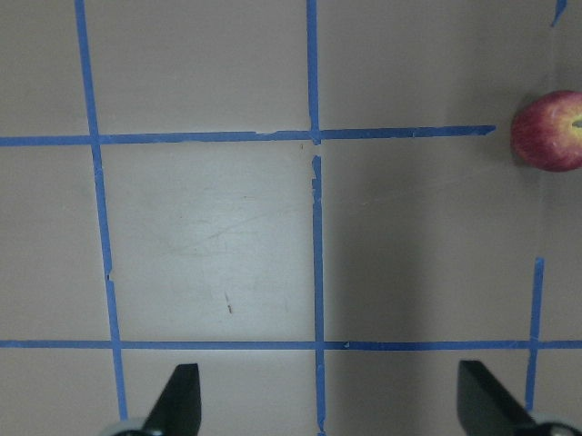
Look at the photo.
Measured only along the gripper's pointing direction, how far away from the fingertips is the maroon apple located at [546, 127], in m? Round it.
0.24 m from the fingertips.

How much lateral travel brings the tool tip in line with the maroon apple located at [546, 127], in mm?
Close to 220 mm to the right.

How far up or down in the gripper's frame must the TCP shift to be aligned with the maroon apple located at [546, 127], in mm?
Move 118 mm up.

